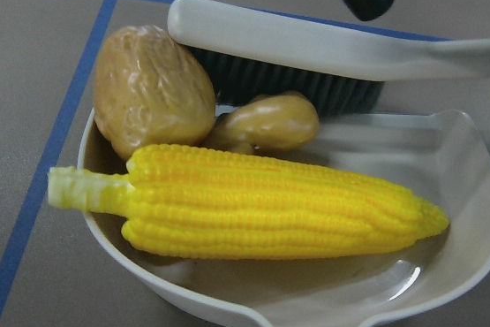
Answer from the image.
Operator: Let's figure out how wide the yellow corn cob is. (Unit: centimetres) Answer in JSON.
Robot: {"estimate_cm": 4.9}
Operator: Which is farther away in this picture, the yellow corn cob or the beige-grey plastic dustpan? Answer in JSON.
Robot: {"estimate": "beige-grey plastic dustpan"}
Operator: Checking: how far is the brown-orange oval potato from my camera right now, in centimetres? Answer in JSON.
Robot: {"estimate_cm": 18.5}
